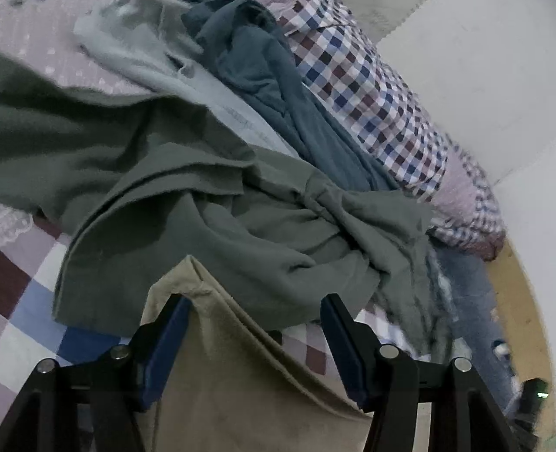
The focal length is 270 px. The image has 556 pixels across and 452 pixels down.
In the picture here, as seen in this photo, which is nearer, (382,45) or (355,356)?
(355,356)

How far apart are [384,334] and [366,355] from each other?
0.786ft

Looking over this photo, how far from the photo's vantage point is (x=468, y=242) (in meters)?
0.87

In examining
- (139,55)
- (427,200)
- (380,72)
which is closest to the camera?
(139,55)

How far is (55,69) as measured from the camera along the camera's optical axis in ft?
0.42

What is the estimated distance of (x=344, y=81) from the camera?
0.52m

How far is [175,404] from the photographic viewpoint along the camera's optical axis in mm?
94

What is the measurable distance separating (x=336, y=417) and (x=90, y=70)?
0.31 m

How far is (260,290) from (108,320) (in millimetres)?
75

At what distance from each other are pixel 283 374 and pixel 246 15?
34.5 centimetres

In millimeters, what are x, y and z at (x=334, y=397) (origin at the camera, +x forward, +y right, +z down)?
(132, 36, 100)

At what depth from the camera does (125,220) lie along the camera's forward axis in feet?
0.33

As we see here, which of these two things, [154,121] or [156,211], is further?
[154,121]

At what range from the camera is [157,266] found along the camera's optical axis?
4.40 inches

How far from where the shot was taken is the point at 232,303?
0.11 meters

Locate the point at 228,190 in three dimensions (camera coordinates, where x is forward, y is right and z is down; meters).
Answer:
(0.159, -0.030, -0.021)

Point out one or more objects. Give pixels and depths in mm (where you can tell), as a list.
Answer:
- beige cloth (249, 407): 114 mm
- bed (9, 320)

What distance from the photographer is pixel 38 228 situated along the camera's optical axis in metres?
0.09
